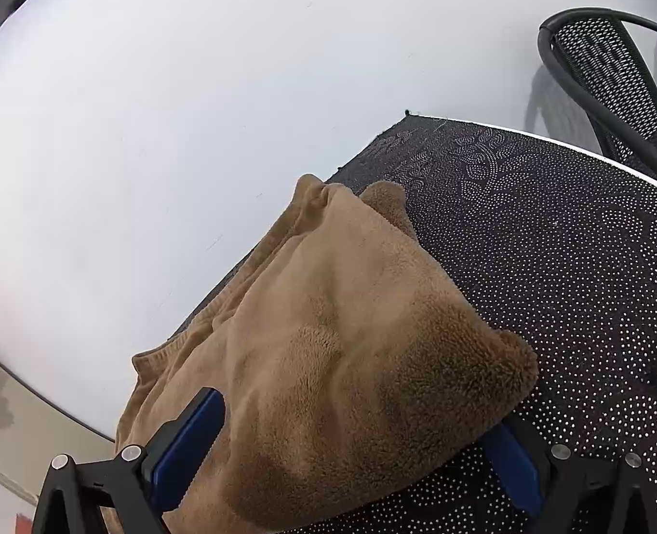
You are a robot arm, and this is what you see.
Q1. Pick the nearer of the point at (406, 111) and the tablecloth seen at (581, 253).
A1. the tablecloth seen at (581, 253)

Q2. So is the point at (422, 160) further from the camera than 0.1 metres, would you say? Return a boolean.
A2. true

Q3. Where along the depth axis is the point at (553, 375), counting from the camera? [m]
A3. 0.091 metres

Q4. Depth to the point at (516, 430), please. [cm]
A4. 6.9 centimetres

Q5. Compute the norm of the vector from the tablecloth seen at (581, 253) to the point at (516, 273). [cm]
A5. 3.9 centimetres

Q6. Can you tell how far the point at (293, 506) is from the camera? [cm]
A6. 9.0 centimetres

